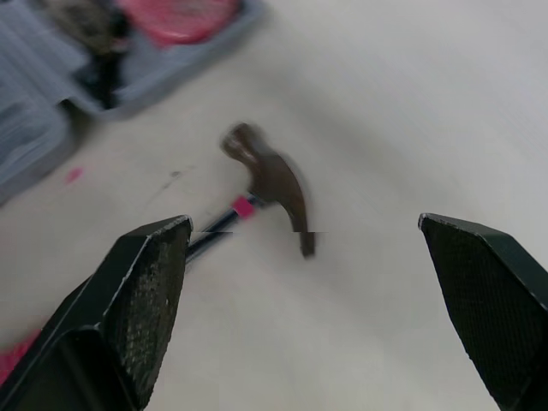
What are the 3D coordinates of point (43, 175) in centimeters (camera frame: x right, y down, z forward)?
(-10.9, -1.4, 15.8)

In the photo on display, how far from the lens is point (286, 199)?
0.177 metres

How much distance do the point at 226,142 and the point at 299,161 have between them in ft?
0.137

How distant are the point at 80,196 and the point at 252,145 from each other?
0.293 feet

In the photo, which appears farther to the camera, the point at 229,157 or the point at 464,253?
the point at 229,157

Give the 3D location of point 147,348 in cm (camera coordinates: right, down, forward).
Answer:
(-2.6, 2.9, 6.8)

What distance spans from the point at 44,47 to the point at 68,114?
0.035 meters

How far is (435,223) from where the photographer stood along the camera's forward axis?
0.310ft

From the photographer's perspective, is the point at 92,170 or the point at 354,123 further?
the point at 354,123

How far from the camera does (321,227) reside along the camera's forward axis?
0.179 meters

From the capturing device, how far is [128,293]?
62mm

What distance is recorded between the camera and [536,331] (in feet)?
0.188

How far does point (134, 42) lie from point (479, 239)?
185 mm

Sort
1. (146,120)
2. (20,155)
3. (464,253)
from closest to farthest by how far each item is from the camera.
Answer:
(464,253)
(20,155)
(146,120)

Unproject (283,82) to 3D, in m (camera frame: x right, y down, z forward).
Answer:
(0.007, -0.074, 0.200)

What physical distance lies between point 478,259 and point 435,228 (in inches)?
0.88

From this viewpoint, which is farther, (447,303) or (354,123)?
(354,123)

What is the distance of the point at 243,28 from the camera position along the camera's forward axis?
0.634 feet

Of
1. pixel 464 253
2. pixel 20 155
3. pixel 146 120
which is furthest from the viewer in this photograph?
pixel 146 120

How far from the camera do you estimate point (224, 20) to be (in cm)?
18.8

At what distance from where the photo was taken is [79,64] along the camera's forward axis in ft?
0.546

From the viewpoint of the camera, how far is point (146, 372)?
6.8 cm

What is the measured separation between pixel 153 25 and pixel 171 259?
14.7 centimetres
